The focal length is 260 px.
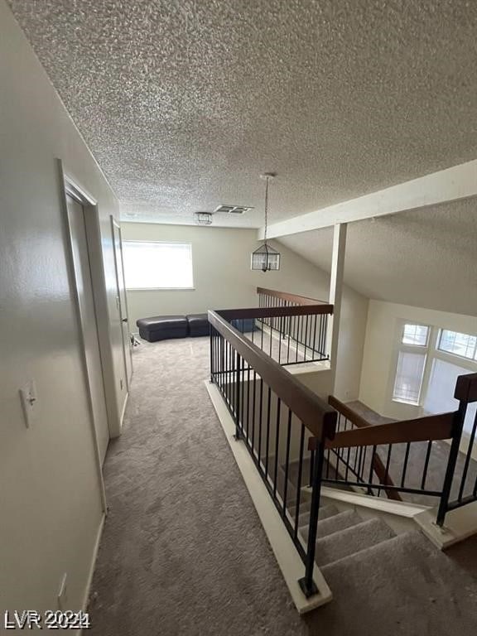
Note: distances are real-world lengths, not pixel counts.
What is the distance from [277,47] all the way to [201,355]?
12.9ft

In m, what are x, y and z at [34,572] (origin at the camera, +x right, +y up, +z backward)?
(-0.66, -0.82, -0.84)

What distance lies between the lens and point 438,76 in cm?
116

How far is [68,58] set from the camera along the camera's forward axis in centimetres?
110

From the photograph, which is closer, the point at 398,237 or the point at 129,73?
the point at 129,73

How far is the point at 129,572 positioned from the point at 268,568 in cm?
72

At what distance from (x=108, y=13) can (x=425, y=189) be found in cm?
267

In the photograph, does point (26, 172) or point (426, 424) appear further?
point (426, 424)

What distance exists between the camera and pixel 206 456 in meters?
2.16

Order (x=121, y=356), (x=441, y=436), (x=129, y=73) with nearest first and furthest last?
(x=129, y=73)
(x=441, y=436)
(x=121, y=356)

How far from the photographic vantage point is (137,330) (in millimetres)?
5680

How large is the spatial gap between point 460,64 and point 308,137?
2.74 ft

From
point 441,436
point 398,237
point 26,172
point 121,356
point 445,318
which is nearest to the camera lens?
point 26,172

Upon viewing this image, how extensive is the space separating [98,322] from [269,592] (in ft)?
6.91

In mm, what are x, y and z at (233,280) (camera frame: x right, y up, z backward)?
(-127, 891, -6195)

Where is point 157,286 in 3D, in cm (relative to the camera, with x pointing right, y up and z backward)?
(-179, 71, -580)

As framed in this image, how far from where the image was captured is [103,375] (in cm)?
232

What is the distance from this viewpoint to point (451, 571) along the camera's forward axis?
4.34 feet

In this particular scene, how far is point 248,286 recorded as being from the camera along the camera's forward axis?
634 cm

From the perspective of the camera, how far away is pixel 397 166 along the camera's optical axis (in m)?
2.24

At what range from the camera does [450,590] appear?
1245 mm

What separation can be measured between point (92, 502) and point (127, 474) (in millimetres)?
545

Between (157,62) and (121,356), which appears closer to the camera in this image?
(157,62)
